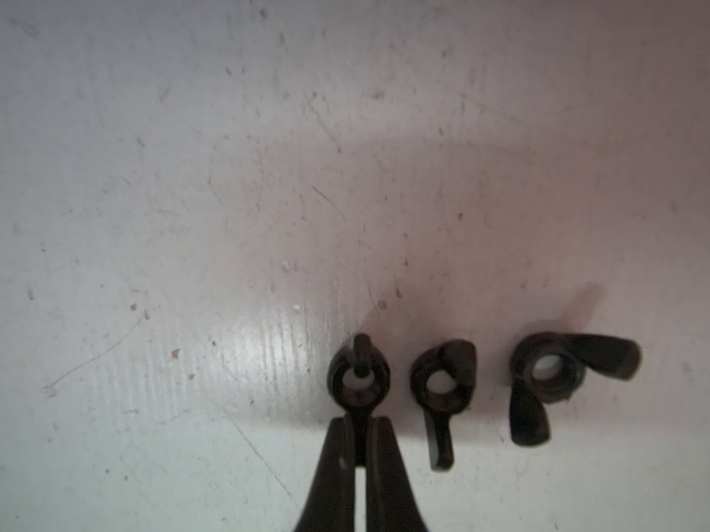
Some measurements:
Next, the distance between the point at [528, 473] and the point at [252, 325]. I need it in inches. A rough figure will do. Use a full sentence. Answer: The estimated distance from the point at [252, 325] to the point at [528, 473] is 4 in.
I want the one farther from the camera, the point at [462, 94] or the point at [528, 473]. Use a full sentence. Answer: Given the point at [462, 94] and the point at [528, 473], the farther one from the lens is the point at [528, 473].
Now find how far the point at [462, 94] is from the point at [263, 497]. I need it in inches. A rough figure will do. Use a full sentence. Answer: In the real scene, the point at [263, 497] and the point at [462, 94] are separated by 6 in, point to point.
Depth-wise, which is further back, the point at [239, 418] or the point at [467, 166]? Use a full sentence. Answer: Of the point at [239, 418] and the point at [467, 166], the more distant from the viewpoint is the point at [239, 418].
